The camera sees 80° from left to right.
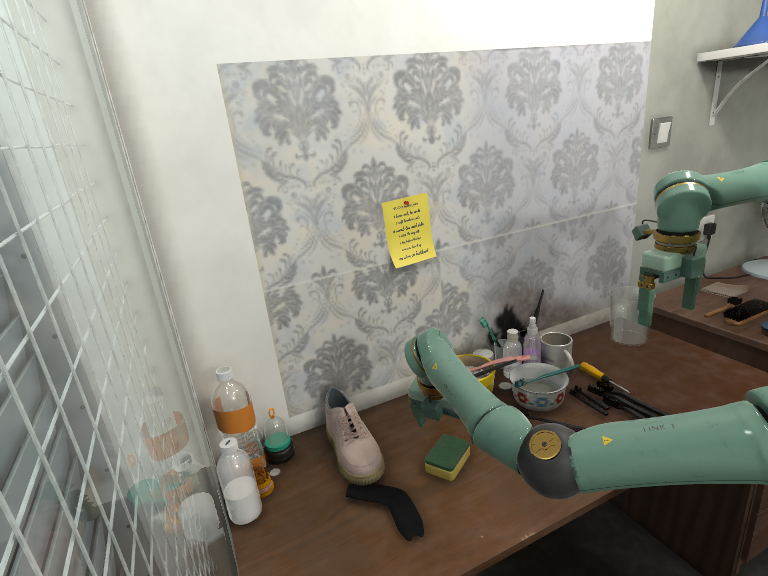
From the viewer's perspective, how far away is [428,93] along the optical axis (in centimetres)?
102.6

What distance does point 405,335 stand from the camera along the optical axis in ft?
3.876

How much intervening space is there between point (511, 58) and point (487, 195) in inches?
12.64

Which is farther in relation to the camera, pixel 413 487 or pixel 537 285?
pixel 537 285

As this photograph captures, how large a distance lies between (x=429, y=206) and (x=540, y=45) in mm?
475

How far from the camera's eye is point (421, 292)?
3.825 ft

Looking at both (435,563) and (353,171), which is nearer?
(435,563)

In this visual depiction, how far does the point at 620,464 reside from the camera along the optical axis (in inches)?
20.90

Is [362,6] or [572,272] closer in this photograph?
[362,6]

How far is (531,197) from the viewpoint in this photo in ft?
4.045

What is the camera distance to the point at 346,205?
1016 millimetres

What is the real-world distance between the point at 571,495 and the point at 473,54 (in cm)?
92.1

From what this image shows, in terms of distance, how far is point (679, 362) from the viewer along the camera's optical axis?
1246 mm

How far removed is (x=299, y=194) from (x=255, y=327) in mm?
303

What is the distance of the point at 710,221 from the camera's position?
5.206ft

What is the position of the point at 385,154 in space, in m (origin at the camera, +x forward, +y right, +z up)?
(1.022, 0.003, 0.296)

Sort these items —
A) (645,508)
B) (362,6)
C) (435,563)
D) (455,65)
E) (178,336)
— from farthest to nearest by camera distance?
1. (645,508)
2. (455,65)
3. (362,6)
4. (178,336)
5. (435,563)

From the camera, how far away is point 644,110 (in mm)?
1322

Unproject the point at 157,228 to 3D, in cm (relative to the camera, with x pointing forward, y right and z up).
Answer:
(86.9, -42.7, 11.2)

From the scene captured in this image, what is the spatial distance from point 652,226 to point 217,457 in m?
1.437

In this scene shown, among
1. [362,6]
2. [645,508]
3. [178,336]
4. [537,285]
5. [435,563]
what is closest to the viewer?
[435,563]

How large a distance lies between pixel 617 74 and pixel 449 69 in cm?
53.4

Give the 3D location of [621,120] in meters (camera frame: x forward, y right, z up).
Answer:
(1.294, 0.668, 0.471)
